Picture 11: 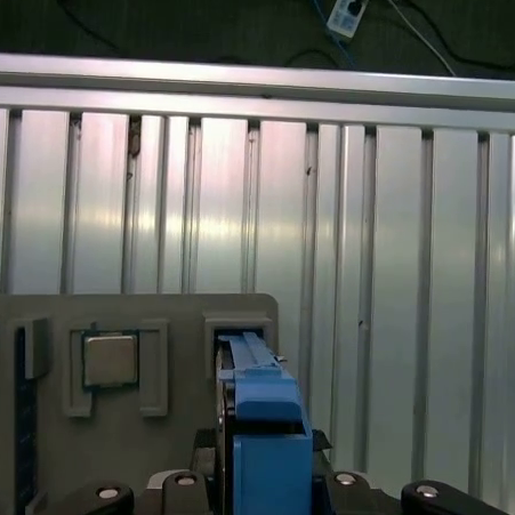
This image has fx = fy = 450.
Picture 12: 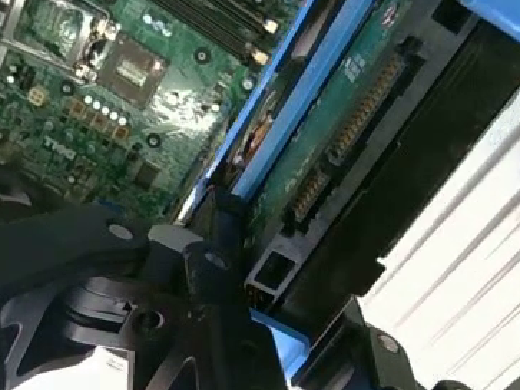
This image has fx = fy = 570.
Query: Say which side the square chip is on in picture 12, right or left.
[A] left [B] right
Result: [A]
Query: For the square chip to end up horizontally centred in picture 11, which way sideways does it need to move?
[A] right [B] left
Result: [A]
